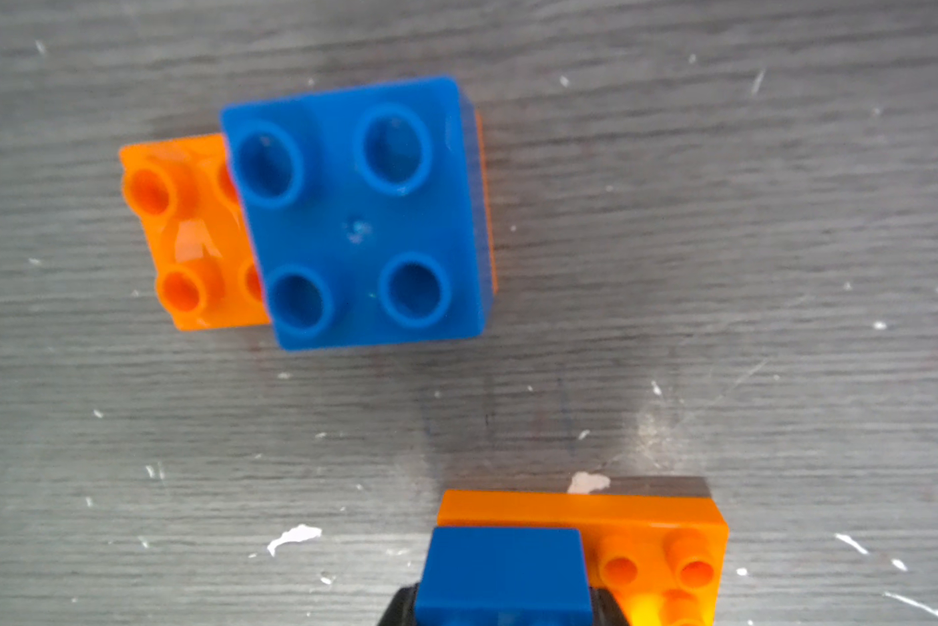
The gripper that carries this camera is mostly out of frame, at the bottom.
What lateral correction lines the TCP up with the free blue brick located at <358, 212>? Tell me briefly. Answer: 0.9 inches to the left, more or less.
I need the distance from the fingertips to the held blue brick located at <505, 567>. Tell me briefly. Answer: About 0.6 inches.
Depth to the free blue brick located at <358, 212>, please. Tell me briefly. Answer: Approximately 2.3 inches.
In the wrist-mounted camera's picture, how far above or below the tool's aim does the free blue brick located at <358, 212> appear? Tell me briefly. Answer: About 3.0 inches up.
